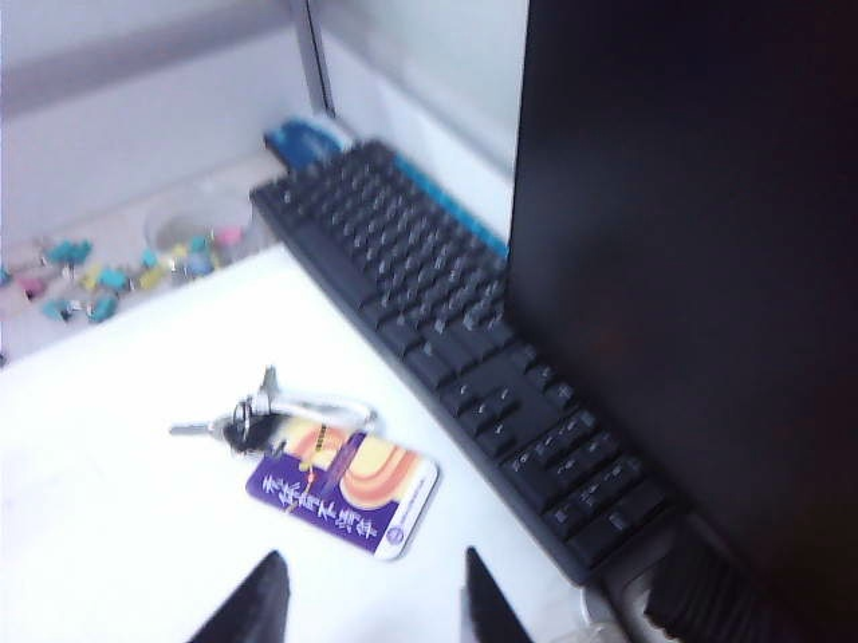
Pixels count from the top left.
1. Measure longest side of the card near (355, 485). Measure in cm. Tell me briefly.
10.0 centimetres or so.
2. the card near (355, 485) how wide
Measure in cm. Tell me briefly.
I'd put it at 6.5 centimetres.
3. Who is nearer to the camera, the card near (355, 485) or the black keyboard near (412, 268)? Tell me briefly.
The card sits closer.
